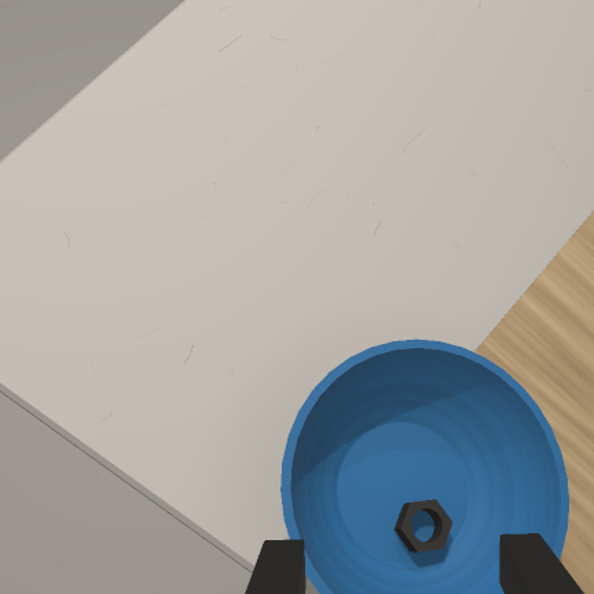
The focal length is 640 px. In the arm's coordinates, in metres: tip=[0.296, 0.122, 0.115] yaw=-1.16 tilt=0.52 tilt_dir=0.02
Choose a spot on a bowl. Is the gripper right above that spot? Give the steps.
Bowl: at (420, 452)
Going straight down, the gripper lands at: (329, 556)
Offset right in the picture ≈ 0.037 m
Offset up in the picture ≈ 0.034 m
Picture right, in the arm's axes = (cos(yaw), sin(yaw)) = (cos(-1.16), sin(-1.16)) = (0.399, -0.917)
Picture up, in the arm's axes = (-sin(yaw), cos(yaw)) = (0.917, 0.399)
Move = offset right * picture right + offset up * picture up = 0.037 * (0.399, -0.917) + 0.034 * (0.917, 0.399) = (0.046, -0.020) m
New position = tip + move = (0.296, 0.122) + (0.046, -0.020) = (0.342, 0.102) m
Length of the move = sqrt(0.046^2 + (-0.020)^2) = 0.050 m
Lined up (within 0.02 m)? 0.050 >= 0.02, so no
